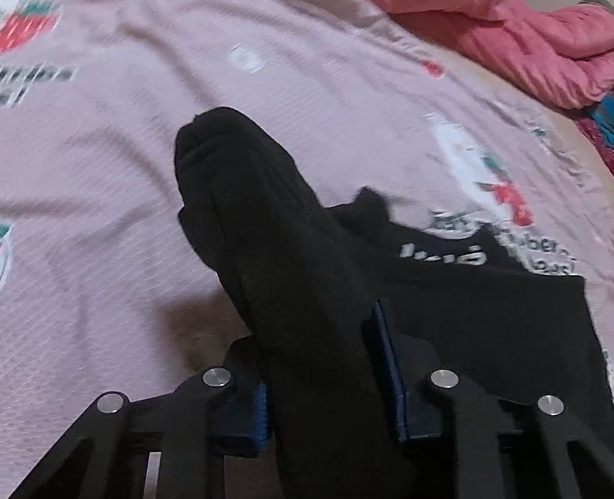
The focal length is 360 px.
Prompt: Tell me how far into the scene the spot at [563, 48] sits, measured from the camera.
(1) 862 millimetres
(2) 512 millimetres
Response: (1) 862 millimetres

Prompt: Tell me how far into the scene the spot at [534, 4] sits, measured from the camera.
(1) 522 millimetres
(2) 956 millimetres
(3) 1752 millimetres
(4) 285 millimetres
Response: (3) 1752 millimetres

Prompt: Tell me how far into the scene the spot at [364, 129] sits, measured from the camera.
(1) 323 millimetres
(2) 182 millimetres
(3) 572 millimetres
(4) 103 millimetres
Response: (1) 323 millimetres

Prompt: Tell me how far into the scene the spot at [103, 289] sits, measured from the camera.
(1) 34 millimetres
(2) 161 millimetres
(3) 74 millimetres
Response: (2) 161 millimetres

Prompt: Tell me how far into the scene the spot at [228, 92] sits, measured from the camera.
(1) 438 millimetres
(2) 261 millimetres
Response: (2) 261 millimetres

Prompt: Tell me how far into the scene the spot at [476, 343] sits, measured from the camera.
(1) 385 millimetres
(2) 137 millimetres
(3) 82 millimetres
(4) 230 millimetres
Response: (4) 230 millimetres

